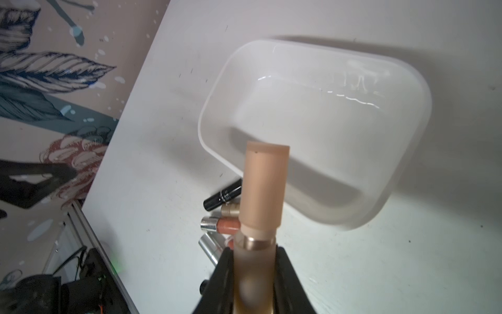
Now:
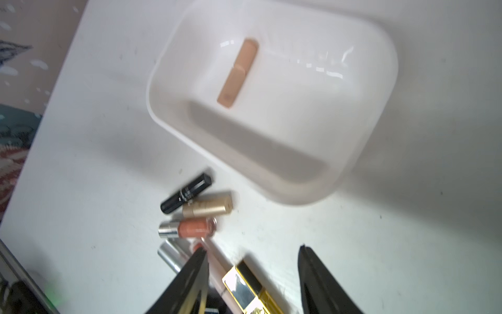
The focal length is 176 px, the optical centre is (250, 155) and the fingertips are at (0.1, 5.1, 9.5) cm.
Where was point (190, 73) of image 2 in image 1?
[233, 104]
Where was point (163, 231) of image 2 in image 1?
[204, 225]
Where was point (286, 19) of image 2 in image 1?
[319, 59]
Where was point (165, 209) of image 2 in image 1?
[207, 206]
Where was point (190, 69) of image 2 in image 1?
[232, 101]
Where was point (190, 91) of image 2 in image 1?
[231, 120]
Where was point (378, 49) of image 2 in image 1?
[411, 86]
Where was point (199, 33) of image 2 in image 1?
[242, 72]
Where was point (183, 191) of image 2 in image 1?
[222, 193]
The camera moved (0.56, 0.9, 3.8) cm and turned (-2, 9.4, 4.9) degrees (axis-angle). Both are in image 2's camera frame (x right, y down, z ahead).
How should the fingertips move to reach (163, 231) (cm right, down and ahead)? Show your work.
Match in image 1: (204, 225)
Lens distortion: small
Without the rotation = (204, 225) rotated by (2, -9.4, -4.9) degrees = (179, 227)
Disparity in x = 179 − 163 = 16 px
Pixels from centre = 179 − 250 = -71 px
Depth = (focal length × move right − pixels from centre × move ahead) ÷ disparity = (176 × 0.56 − (-71) × 3.8) ÷ 16 = (98.56 − (-269.8)) ÷ 16 = 368.36 ÷ 16 = 23.0 cm
Right of the camera ≈ -11.5 cm
Down from the camera ≈ 9.3 cm
From the fingertips = (right, down, depth) − fingertips = (-11.5, 9.3, 23.0) − (0.1, 5.1, 9.5) = (-11.6, 4.2, 13.5) cm
Would closing now pinch that exact spot? no
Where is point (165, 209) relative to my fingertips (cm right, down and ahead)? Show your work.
Match in image 1: (207, 206)
Lens distortion: small
Without the rotation = (207, 206) rotated by (2, -9.4, -4.9) degrees = (180, 207)
Disparity in x = 180 − 165 = 15 px
Pixels from centre = 180 − 250 = -70 px
Depth = (focal length × move right − pixels from centre × move ahead) ÷ disparity = (176 × 0.56 − (-70) × 3.8) ÷ 15 = (98.56 − (-266)) ÷ 15 = 364.56 ÷ 15 = 24.3 cm
Right of the camera ≈ -11.8 cm
Down from the camera ≈ 6.9 cm
From the fingertips = (right, down, depth) − fingertips = (-11.8, 6.9, 24.3) − (0.1, 5.1, 9.5) = (-11.9, 1.8, 14.8) cm
Would closing now pinch that exact spot? no
